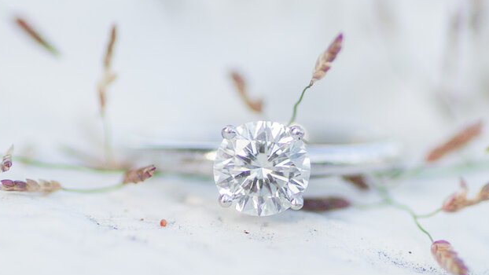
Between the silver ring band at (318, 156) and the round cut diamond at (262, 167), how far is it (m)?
~0.007 m

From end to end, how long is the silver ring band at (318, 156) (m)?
It's 0.019 m long.

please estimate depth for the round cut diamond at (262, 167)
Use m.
That's 0.066 m.

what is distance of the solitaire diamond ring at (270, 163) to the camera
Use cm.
I'd say 6.6 cm.

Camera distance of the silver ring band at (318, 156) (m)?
It's roughly 0.071 m from the lens.

